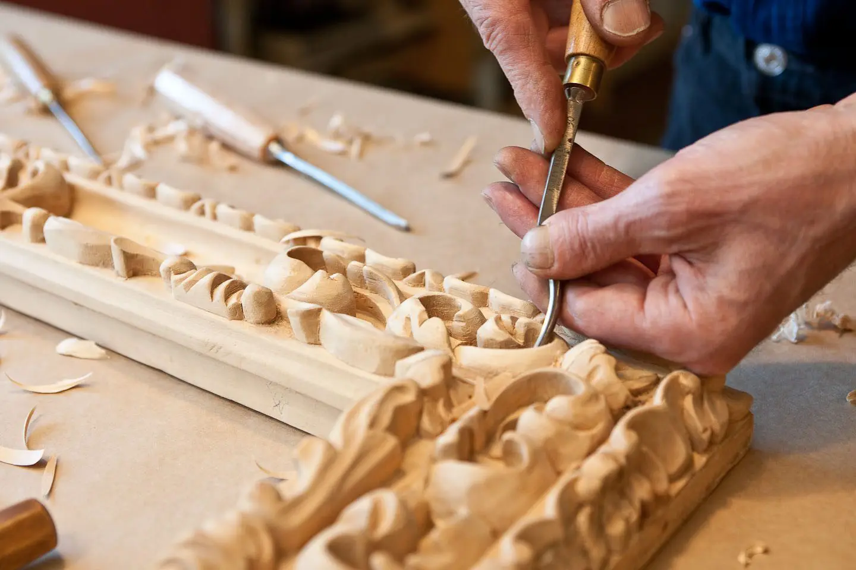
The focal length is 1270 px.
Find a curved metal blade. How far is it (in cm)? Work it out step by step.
Position in the image: (556, 195)
Endpoints: (543, 344), (571, 87)
Apparent size = sqrt((571 - 543)^2 + (344 - 87)^2) = 259 px
True size ≈ 13.2 cm
Distance = focal length * true size / apparent size = 1270 * 13.2 / 259 = 64.7 cm
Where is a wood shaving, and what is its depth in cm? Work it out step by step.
Position in the image: (50, 386)
Endpoints: (9, 381), (91, 374)
Apparent size = sqrt((91 - 9)^2 + (381 - 374)^2) = 82 px
True size ≈ 4.3 cm
Distance = focal length * true size / apparent size = 1270 * 4.3 / 82 = 66.6 cm
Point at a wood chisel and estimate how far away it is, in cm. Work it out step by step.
Position in the image: (255, 139)
Endpoints: (156, 79), (409, 230)
Apparent size = sqrt((409 - 156)^2 + (230 - 79)^2) = 295 px
True size ≈ 21.0 cm
Distance = focal length * true size / apparent size = 1270 * 21.0 / 295 = 90.4 cm
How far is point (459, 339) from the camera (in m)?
0.617
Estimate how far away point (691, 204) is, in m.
0.569
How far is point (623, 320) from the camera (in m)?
0.600
